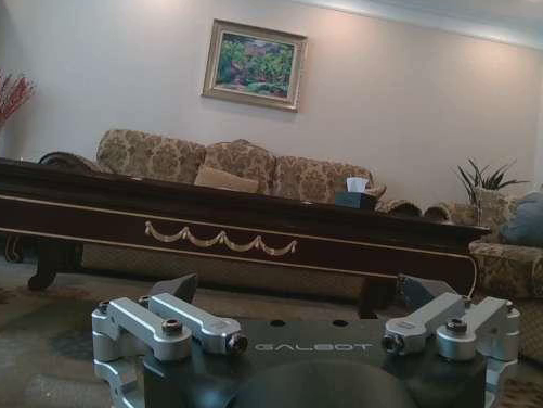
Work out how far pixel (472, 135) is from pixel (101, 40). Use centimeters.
I get 325.6 cm.
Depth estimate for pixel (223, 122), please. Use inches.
Close to 136.8 in.
